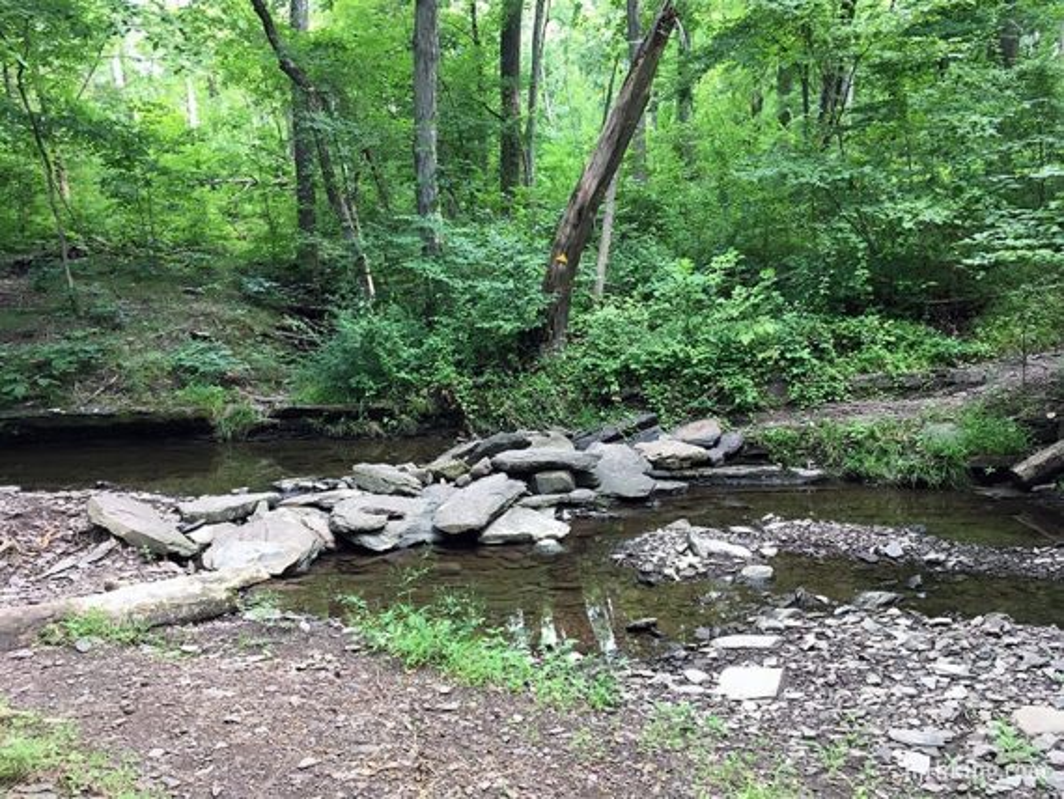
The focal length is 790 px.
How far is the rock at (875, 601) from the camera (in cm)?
613.3
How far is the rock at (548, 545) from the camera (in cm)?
778.1
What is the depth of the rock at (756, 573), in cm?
681.2
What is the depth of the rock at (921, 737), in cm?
402.7
